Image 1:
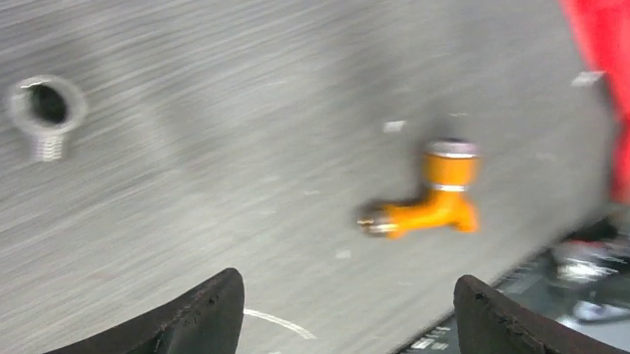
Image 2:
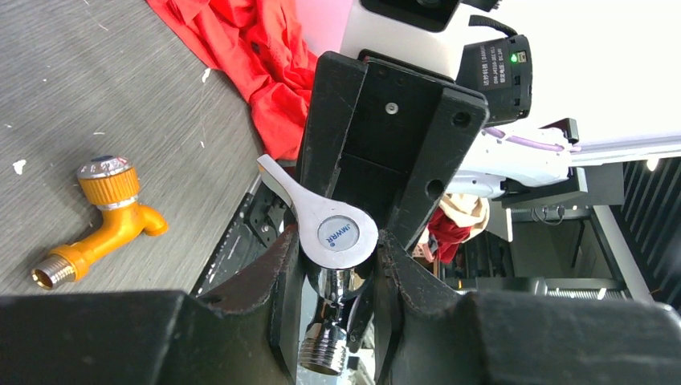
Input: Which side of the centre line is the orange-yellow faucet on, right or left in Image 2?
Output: left
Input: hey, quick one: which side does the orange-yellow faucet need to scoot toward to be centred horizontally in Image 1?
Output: left
